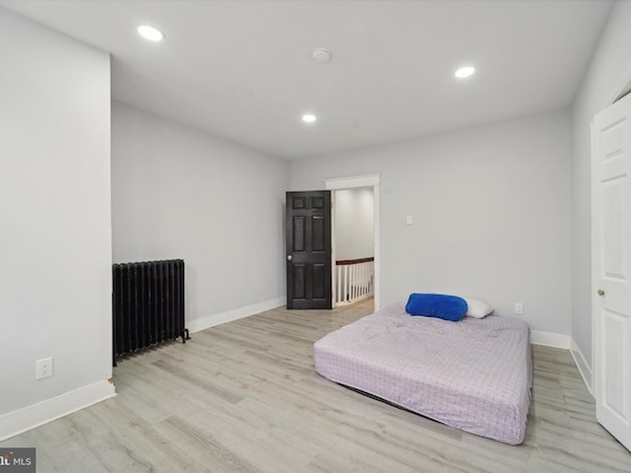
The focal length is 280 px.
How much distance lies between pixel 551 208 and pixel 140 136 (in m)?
4.65

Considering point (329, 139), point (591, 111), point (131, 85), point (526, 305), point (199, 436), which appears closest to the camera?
point (199, 436)

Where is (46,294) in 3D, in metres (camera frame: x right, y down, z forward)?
(-1.79, 0.38, 1.87)

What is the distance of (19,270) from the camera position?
176cm

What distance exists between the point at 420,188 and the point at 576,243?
176 cm

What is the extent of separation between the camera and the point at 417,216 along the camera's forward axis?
4.01 meters

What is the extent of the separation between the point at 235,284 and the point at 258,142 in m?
2.16

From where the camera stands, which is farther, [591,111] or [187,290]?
[187,290]

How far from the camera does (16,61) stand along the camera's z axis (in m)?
1.77

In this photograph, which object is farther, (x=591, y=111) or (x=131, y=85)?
(x=131, y=85)

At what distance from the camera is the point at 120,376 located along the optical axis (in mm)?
2481

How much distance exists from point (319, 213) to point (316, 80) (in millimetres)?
2513

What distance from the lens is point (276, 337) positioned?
3462mm

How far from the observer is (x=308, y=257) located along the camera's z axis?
4843mm

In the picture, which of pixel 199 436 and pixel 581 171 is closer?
pixel 199 436

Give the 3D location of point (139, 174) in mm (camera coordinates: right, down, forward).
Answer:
(-1966, -692, 3141)

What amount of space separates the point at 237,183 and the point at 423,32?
10.2ft

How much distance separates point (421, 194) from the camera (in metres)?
3.97

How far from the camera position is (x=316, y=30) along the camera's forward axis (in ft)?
6.27

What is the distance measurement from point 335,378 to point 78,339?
196 cm

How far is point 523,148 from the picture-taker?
130 inches

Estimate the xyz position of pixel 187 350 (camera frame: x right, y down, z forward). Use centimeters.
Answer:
(-138, 123, 305)

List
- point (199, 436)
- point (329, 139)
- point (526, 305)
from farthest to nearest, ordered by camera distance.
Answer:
point (329, 139), point (526, 305), point (199, 436)
